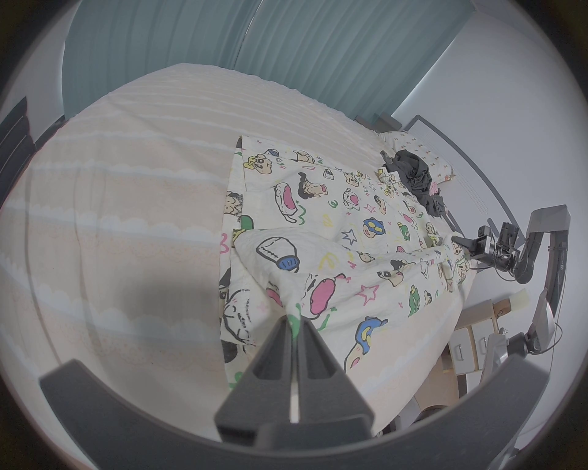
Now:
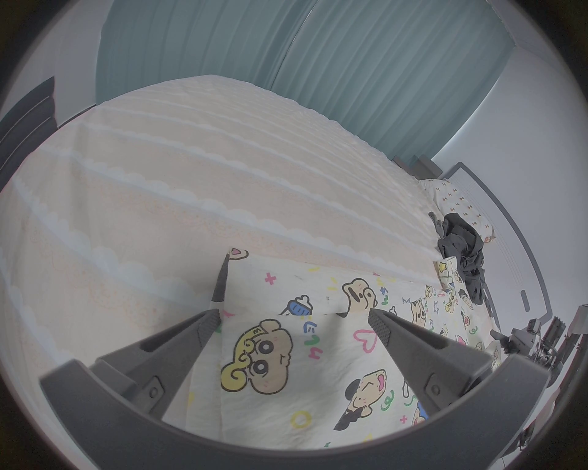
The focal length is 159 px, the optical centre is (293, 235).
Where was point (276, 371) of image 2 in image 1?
[266, 167]
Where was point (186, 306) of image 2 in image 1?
[226, 149]
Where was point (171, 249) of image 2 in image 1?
[214, 137]
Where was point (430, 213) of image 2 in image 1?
[381, 151]
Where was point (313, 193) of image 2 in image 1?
[276, 126]
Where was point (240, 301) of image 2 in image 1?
[248, 150]
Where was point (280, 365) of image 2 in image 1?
[267, 166]
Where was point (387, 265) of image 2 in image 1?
[327, 158]
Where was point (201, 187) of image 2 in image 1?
[218, 121]
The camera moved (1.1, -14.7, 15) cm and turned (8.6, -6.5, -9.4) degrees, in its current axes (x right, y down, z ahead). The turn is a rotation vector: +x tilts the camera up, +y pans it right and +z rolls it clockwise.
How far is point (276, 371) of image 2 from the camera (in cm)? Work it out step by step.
In image 1: (266, 167)
Lens distortion: too large to triangulate
Depth by eye ≈ 7.7 cm
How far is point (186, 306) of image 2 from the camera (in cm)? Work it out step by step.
In image 1: (226, 149)
Lens distortion: too large to triangulate
Depth by eye ≈ 8.0 cm
